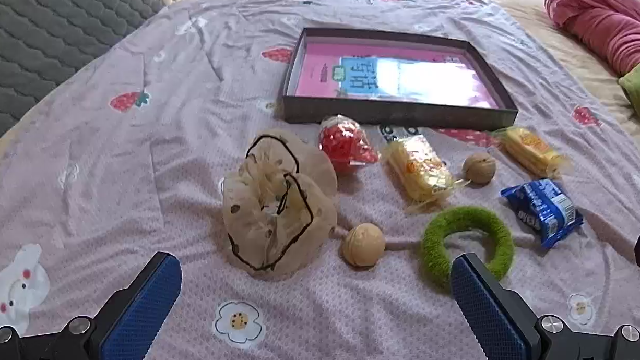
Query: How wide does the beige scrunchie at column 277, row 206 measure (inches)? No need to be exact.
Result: Something like 4 in.
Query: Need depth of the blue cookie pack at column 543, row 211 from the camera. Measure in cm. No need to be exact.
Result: 23 cm or so.
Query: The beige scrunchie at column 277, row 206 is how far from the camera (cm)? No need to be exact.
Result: The depth is 24 cm.
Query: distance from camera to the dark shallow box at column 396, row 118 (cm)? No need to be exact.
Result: Roughly 37 cm from the viewpoint.
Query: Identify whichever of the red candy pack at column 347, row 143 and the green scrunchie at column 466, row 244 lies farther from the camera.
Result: The red candy pack lies farther out.
